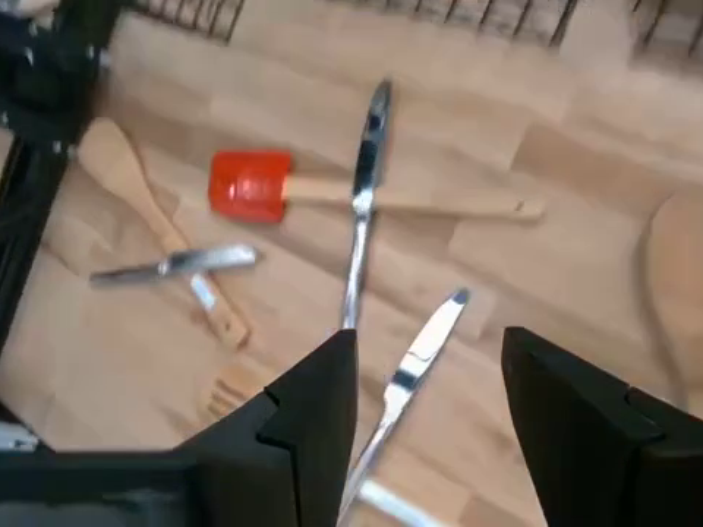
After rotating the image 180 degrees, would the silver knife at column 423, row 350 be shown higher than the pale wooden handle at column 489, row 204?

yes

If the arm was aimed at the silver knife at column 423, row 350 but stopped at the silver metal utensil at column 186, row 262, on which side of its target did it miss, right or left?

left

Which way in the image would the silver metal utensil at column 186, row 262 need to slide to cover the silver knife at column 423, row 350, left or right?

right

